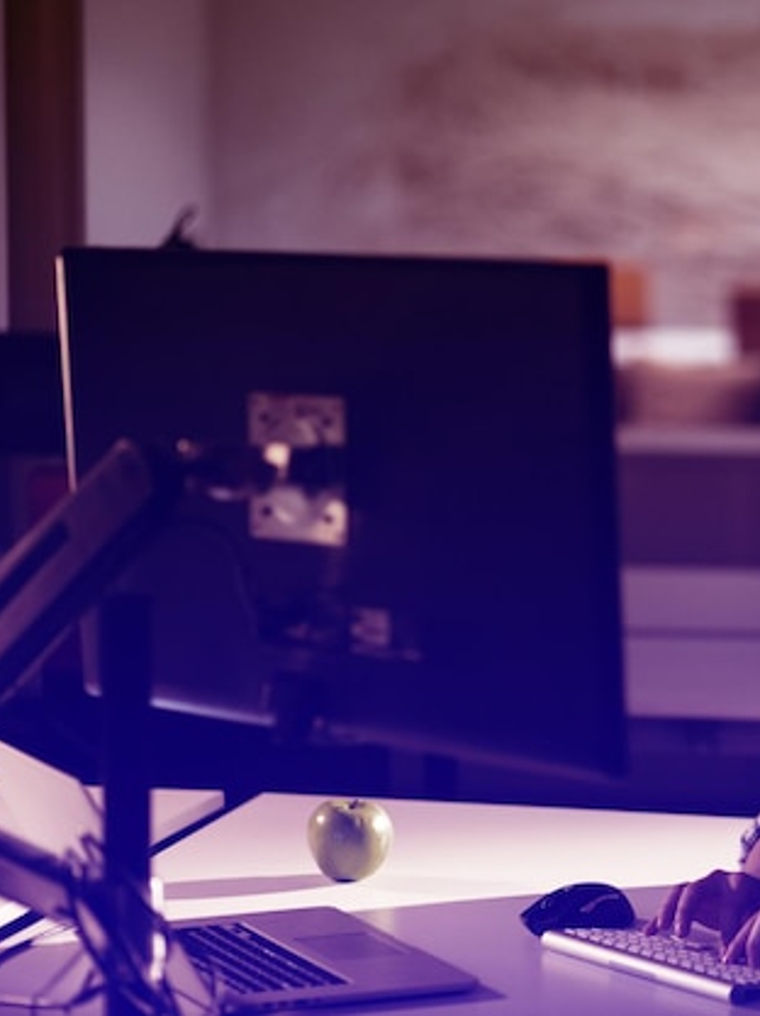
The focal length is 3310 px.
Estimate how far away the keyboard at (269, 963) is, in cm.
276.7
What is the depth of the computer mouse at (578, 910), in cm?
286.2
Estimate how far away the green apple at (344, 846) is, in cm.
309.5
